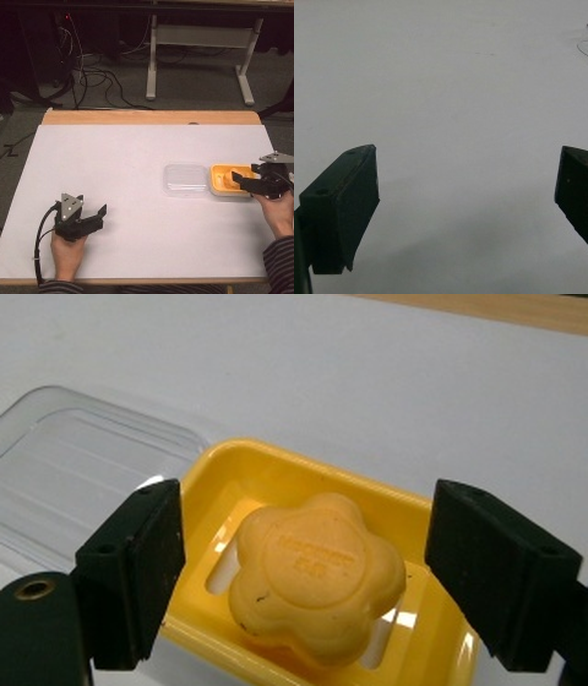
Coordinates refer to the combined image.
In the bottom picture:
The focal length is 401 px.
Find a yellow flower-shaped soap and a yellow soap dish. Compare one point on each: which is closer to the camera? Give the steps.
Yellow flower-shaped soap: pixel (315, 570), depth ≈ 13.7 cm
Yellow soap dish: pixel (287, 460), depth ≈ 17.9 cm
Depths: 13.7 < 17.9
Closer: yellow flower-shaped soap
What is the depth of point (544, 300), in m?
0.325
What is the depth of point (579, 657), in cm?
6.3
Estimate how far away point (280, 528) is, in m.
0.148
